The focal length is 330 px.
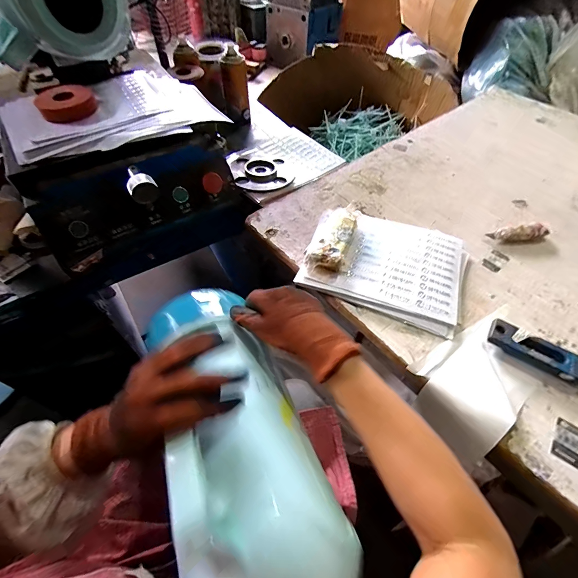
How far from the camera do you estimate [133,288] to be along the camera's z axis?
1.091 m

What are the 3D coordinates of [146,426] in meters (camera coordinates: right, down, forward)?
(-0.109, 0.105, 0.248)

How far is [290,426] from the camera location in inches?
12.73

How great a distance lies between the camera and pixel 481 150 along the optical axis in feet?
2.790

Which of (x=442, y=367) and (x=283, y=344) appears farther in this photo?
(x=442, y=367)

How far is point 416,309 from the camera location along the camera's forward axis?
1.687 feet

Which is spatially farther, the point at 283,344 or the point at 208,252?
the point at 208,252

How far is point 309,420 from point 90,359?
21.98 inches

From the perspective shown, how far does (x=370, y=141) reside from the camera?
3.952 ft

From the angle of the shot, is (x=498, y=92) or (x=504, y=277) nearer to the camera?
(x=504, y=277)

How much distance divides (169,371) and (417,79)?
4.282 feet

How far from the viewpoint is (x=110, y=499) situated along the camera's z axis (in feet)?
1.377

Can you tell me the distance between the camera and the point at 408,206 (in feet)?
2.264

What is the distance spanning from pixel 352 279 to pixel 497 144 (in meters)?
0.672

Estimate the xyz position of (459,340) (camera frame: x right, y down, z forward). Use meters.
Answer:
(0.257, 0.078, 0.490)

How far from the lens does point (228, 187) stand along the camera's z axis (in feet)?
2.168

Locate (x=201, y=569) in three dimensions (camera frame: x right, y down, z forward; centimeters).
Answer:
(-6.0, 19.3, 22.4)

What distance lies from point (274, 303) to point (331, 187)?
0.451m

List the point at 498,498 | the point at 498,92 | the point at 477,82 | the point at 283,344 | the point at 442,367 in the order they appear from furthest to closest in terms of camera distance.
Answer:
the point at 477,82
the point at 498,92
the point at 498,498
the point at 442,367
the point at 283,344

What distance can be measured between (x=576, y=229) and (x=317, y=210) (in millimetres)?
522

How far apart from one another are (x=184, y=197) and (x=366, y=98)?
99.0cm

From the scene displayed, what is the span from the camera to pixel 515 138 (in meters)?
0.888

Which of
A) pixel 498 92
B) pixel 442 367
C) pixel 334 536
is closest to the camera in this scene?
pixel 334 536
